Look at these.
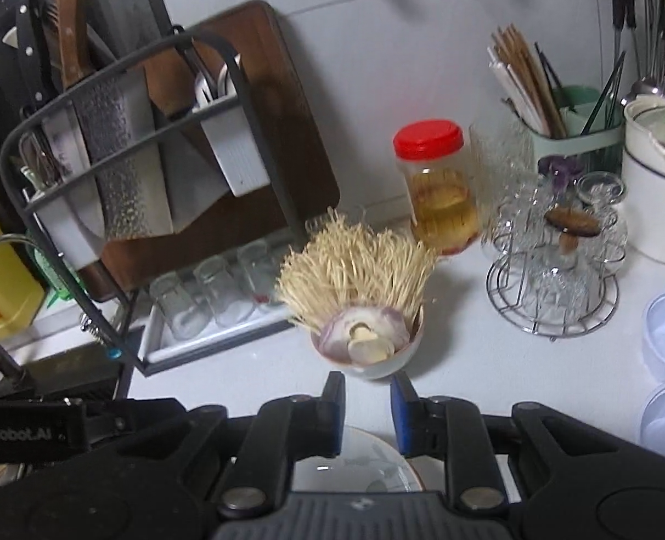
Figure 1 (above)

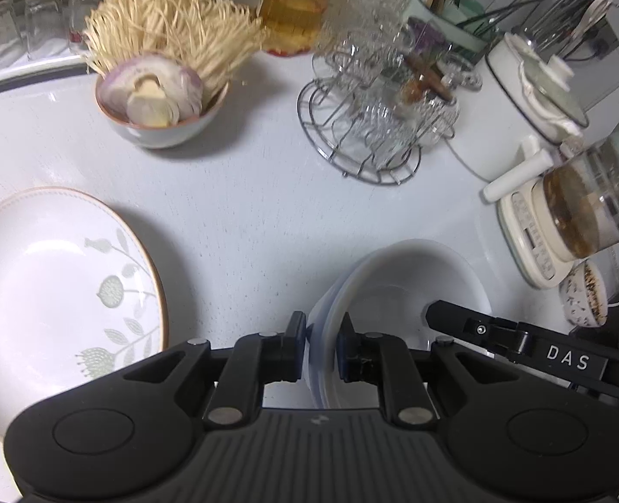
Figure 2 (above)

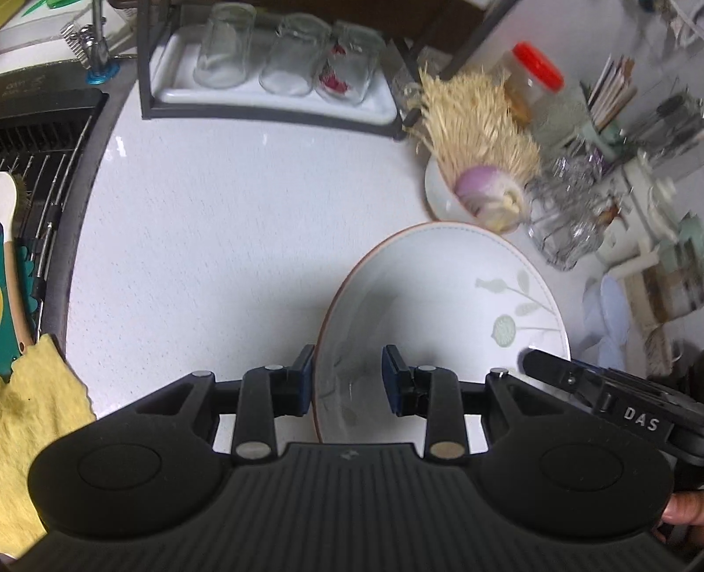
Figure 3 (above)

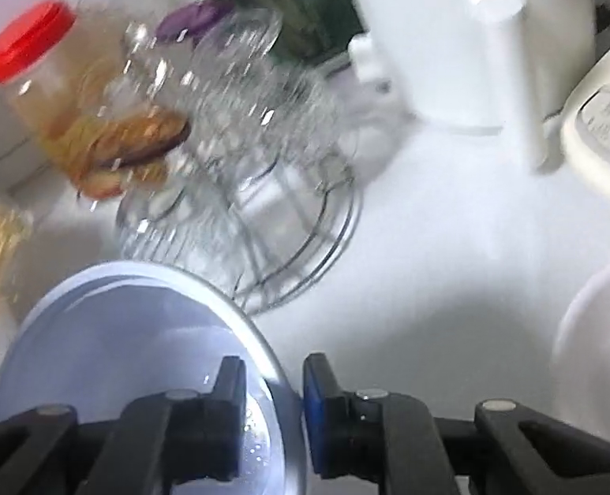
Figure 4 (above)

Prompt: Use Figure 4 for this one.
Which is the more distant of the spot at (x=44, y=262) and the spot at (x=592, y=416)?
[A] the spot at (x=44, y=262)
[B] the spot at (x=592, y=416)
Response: [A] the spot at (x=44, y=262)

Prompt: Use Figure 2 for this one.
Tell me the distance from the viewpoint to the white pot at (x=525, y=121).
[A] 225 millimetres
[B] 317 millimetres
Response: [B] 317 millimetres

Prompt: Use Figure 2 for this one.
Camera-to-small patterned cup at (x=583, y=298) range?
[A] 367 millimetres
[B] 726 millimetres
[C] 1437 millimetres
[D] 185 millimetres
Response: [A] 367 millimetres

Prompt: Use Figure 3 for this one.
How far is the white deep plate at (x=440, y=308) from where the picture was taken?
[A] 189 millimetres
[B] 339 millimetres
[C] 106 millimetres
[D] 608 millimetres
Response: [A] 189 millimetres

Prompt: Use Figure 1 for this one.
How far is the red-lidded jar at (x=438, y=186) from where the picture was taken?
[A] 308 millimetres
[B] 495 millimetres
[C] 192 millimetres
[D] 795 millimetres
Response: [B] 495 millimetres

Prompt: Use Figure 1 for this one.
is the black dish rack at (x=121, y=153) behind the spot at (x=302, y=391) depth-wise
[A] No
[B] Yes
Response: [A] No

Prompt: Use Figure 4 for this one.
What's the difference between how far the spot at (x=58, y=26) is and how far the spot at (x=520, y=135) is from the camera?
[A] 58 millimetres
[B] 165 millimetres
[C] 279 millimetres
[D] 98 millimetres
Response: [D] 98 millimetres

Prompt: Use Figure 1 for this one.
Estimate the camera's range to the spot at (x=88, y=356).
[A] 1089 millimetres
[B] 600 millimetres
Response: [B] 600 millimetres

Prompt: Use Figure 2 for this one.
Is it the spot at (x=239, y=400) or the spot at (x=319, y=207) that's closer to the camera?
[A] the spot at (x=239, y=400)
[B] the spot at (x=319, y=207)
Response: [A] the spot at (x=239, y=400)

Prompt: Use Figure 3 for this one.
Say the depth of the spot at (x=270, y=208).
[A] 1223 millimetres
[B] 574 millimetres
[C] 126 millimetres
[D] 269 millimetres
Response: [D] 269 millimetres

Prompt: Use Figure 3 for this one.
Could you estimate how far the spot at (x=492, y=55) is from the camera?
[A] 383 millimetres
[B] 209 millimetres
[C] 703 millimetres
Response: [A] 383 millimetres

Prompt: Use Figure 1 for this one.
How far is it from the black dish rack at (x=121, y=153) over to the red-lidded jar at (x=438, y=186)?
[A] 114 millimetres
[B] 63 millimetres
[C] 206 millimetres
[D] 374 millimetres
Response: [D] 374 millimetres

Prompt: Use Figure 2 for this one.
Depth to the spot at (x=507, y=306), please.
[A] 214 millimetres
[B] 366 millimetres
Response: [B] 366 millimetres

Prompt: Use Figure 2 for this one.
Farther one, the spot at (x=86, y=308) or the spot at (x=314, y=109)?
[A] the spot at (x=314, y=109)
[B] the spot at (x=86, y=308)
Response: [A] the spot at (x=314, y=109)

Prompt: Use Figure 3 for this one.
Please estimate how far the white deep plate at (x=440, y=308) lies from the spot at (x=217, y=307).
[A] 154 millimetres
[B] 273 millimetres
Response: [A] 154 millimetres

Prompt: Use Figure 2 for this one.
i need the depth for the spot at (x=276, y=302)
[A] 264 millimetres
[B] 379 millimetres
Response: [A] 264 millimetres

